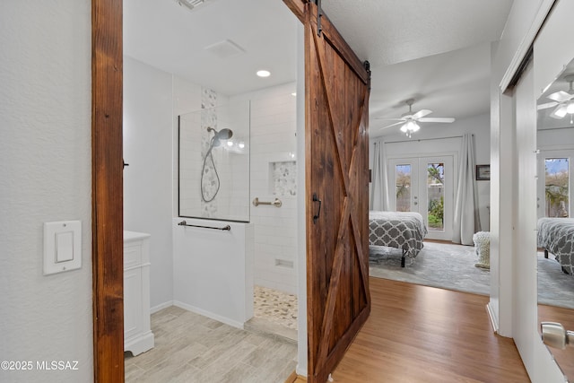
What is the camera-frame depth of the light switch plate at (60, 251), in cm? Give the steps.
Opposite edges: (62, 221), (62, 272)
Real size parallel to the image plane: about 10.9 cm
Apparent size = 272 - 221 = 51 px
Focal length: about 280 px
Depth = focal length * real size / apparent size = 280 * 10.9 / 51 = 59.8 cm
